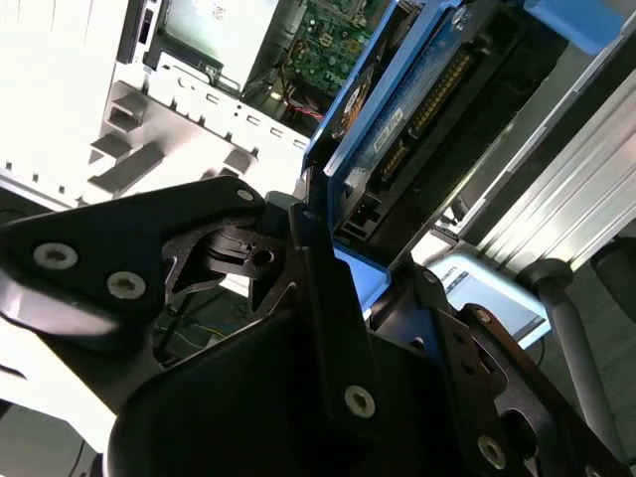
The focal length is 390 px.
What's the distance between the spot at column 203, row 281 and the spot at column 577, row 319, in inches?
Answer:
22.6
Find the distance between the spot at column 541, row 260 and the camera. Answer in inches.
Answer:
22.9
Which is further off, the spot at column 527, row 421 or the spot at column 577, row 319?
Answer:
spot at column 577, row 319
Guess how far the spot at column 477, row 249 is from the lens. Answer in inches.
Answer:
22.9
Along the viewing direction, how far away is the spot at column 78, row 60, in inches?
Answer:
19.3
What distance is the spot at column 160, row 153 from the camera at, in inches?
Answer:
21.1
